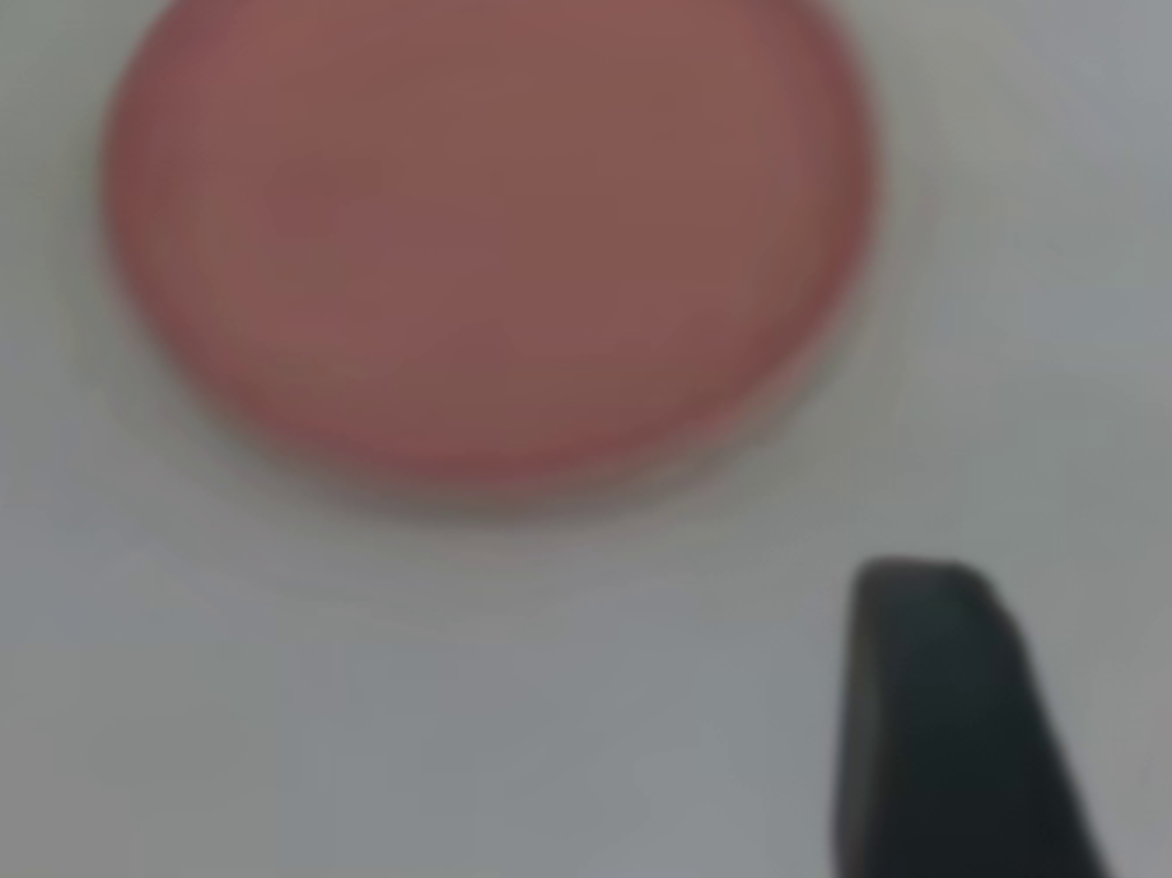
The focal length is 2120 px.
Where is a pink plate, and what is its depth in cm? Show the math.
Pixel: (491, 159)
Opposite edges: (106, 180), (876, 180)
Size in the image = 876 − 106 = 770 px
Real size ≈ 20.1 cm
Depth = focal length × real size / size in the image = 2120 × 20.1 / 770 = 55.3 cm
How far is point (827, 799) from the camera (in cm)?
47.0
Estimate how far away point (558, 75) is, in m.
0.580
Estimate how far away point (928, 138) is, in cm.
56.6
